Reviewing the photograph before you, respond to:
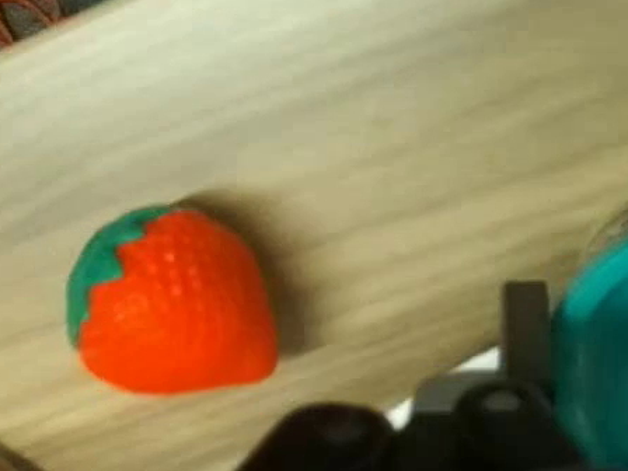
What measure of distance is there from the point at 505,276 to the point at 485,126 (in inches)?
1.53

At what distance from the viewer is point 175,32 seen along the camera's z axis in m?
0.254

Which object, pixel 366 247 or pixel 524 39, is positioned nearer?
pixel 524 39

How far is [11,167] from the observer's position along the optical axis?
274mm

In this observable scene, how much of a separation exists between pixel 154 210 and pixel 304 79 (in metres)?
0.046

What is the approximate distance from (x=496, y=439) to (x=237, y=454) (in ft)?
0.588

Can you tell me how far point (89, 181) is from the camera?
0.888 feet

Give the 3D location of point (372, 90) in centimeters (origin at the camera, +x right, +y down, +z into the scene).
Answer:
(1.4, -3.5, 24.8)

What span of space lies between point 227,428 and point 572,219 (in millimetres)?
108

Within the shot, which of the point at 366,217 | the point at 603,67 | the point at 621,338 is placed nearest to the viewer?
the point at 621,338

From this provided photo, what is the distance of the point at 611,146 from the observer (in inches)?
9.43

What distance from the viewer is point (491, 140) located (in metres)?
0.246

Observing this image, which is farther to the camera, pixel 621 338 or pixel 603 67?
pixel 603 67

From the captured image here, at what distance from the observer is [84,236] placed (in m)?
0.276

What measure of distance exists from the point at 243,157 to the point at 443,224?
52mm

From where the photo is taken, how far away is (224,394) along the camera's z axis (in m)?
0.282

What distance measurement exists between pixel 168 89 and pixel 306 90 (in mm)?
33

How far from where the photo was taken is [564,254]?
0.823 ft

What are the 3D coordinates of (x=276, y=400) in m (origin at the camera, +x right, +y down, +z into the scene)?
(-0.009, 0.043, 0.279)

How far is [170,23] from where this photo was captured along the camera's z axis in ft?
0.832

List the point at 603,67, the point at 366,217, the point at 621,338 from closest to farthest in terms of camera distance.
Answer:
the point at 621,338, the point at 603,67, the point at 366,217

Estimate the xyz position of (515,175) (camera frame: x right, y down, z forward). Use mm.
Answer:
(49, -15, 247)

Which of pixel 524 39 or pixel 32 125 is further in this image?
pixel 32 125
